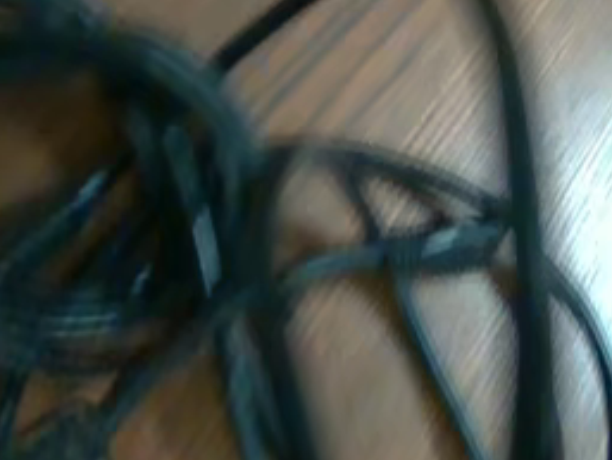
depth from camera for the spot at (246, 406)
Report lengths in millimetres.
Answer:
approx. 192mm
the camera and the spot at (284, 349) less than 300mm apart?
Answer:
yes
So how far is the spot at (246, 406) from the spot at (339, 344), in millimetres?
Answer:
approx. 28mm
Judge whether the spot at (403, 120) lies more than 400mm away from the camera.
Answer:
no
